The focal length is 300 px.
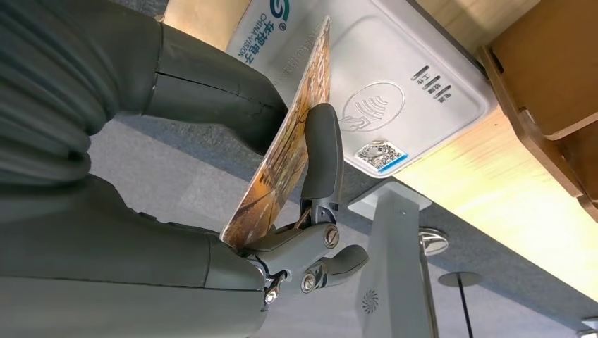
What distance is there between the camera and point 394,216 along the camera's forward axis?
4.286 feet

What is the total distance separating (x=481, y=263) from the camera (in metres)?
1.892

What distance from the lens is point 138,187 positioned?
1624 millimetres

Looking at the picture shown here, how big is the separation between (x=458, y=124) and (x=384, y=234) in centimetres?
115.8

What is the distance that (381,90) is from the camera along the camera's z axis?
0.481ft

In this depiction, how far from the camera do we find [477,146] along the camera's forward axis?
20.7 cm

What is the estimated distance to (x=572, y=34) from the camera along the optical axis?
0.385 ft

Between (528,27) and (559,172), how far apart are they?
72 mm

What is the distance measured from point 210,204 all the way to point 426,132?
1637 mm

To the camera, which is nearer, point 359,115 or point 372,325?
point 359,115

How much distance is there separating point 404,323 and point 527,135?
1.142 meters

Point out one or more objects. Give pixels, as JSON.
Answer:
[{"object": "thin orange-patterned ID card", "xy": [285, 152]}]

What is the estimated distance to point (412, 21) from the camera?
125 millimetres

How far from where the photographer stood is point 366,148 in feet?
0.579

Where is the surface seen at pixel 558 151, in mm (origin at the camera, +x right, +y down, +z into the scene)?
(107, -9, 124)

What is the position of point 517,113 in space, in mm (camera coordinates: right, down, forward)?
(86, -23, 119)

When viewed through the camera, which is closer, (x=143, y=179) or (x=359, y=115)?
(x=359, y=115)
